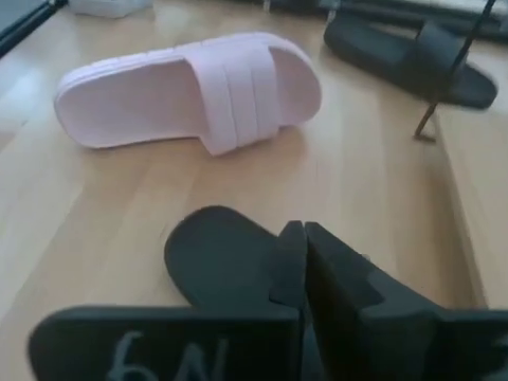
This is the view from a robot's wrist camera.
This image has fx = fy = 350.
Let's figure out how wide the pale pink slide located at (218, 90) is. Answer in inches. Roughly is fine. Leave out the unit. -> 4
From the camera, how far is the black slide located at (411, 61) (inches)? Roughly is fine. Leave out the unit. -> 17
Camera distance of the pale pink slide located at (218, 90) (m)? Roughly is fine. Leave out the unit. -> 0.29
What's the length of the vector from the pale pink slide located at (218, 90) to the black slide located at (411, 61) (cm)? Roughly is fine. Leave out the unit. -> 27
